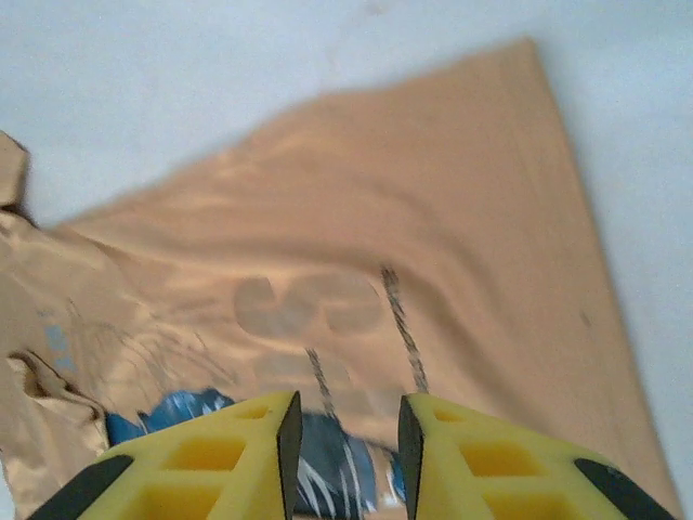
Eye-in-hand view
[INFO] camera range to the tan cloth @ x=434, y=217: 19.6cm
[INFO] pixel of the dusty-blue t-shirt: not in the image
